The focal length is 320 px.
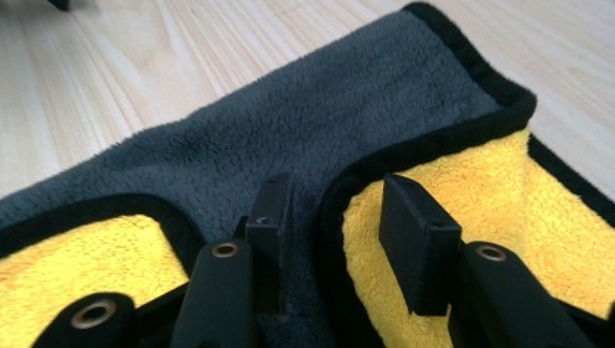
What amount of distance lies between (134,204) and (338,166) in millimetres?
76

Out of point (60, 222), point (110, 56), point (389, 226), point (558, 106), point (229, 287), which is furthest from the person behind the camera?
point (110, 56)

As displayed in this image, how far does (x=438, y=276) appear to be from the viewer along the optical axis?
0.227 feet

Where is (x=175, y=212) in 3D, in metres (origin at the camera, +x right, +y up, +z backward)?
(-0.047, -0.014, -0.113)

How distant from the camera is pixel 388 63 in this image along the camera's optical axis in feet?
0.461

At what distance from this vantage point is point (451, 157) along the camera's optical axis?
9.5cm

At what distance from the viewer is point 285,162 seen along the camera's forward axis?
126 mm

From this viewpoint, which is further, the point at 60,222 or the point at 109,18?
the point at 109,18

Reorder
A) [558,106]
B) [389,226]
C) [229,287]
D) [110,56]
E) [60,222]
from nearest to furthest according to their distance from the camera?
[229,287]
[389,226]
[60,222]
[558,106]
[110,56]

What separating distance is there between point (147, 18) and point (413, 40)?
6.06 inches

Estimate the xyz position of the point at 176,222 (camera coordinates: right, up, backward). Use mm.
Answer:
(-46, -17, -111)

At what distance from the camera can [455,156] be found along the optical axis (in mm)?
95

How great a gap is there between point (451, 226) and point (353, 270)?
1.16 inches

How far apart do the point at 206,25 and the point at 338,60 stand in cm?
9.1

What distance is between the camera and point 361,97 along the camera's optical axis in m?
0.137

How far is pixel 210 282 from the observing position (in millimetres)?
58

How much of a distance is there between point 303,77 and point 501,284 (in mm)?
108

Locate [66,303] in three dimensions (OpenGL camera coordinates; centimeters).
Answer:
(-7.4, -3.9, -9.6)

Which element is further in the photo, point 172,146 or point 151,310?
point 172,146

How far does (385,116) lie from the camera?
134 mm

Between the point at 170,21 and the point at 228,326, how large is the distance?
192 millimetres

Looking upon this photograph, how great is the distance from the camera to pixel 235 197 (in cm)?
12.0

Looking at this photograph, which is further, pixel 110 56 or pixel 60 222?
pixel 110 56
